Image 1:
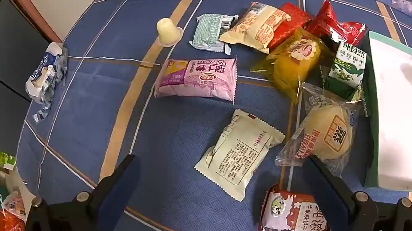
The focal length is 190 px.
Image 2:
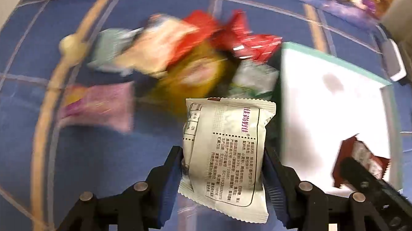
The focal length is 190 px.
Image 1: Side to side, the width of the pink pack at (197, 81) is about 4.6 cm.
